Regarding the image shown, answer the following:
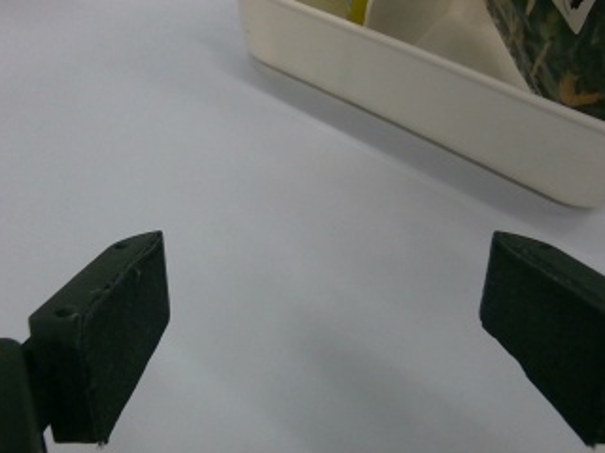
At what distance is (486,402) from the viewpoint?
0.464 feet

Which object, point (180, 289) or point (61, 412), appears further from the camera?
point (180, 289)

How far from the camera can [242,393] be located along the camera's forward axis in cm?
14.0

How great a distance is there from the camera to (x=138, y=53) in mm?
250

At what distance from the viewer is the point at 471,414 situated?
0.457 feet

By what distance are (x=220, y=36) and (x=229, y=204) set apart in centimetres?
13.9

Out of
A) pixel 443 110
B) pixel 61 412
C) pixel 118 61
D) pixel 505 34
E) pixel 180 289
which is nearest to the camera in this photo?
pixel 61 412

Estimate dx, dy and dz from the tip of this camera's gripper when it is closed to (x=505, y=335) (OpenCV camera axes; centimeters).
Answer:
(3.9, 1.5, -2.3)

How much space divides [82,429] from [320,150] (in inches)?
6.55

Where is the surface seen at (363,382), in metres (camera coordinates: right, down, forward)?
(0.021, 0.055, 0.144)

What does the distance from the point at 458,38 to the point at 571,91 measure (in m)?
0.12

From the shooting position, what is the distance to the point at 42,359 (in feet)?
0.20

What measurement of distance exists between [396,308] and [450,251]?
0.04 metres

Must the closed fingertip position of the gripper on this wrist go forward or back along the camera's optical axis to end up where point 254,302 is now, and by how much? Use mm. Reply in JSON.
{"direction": "forward", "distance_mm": 46}

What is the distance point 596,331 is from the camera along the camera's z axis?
0.07 m

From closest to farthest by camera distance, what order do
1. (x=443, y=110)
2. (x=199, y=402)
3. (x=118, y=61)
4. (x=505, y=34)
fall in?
1. (x=199, y=402)
2. (x=443, y=110)
3. (x=505, y=34)
4. (x=118, y=61)

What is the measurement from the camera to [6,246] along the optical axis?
0.552ft

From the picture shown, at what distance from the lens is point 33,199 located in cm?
18.3

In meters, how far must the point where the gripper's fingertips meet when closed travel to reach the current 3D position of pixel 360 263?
0.06

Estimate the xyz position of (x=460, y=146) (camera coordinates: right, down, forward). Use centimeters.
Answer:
(7.5, -3.8, 19.7)

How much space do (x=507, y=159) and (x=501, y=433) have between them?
114mm

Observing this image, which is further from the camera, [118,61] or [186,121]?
[118,61]

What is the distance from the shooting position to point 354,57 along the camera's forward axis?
0.19m

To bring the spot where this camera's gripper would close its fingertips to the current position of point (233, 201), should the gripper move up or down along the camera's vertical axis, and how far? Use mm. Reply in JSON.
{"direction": "up", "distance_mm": 20}

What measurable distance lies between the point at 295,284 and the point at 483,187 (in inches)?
4.05

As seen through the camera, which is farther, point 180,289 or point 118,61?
point 118,61

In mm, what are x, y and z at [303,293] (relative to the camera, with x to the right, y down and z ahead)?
(0, 27, 162)
